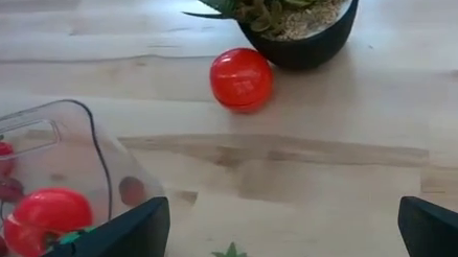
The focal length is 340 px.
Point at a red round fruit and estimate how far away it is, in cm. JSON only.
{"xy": [241, 72], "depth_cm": 28.1}
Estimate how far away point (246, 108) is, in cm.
29.3
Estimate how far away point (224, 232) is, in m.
0.27
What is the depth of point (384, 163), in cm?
26.2
